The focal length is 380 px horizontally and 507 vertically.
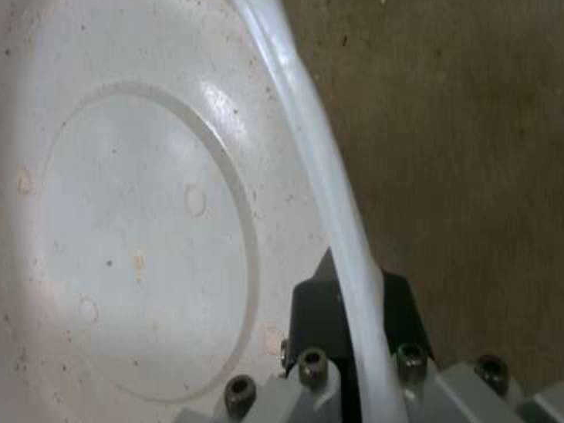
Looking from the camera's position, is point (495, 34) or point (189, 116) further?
point (495, 34)

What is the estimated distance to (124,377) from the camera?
0.186m

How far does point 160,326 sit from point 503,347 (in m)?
0.766

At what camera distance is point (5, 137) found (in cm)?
18.1

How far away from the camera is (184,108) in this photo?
0.157m

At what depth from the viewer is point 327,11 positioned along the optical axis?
0.707 metres

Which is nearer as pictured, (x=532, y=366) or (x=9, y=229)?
(x=9, y=229)

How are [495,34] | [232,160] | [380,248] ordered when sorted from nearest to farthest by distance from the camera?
1. [232,160]
2. [495,34]
3. [380,248]

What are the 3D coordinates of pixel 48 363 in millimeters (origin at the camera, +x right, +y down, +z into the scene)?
(-115, 57, 195)

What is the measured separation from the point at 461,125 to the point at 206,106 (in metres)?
0.622

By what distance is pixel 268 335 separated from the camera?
0.529ft

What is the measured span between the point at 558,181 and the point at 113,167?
0.713 m

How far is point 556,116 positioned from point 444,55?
0.202 metres

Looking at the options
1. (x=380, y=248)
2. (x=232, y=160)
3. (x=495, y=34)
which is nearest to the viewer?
(x=232, y=160)

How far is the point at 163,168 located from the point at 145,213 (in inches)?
0.71

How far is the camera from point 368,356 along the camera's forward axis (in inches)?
3.57

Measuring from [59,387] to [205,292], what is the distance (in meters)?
0.092

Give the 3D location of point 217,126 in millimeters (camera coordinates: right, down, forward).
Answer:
(-25, -25, 154)

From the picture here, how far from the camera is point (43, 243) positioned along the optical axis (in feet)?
0.612

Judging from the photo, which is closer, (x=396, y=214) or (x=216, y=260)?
(x=216, y=260)

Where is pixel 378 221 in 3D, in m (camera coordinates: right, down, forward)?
(0.201, 0.015, 0.763)

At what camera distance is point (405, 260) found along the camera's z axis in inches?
29.87

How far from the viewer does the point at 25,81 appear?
0.175 m
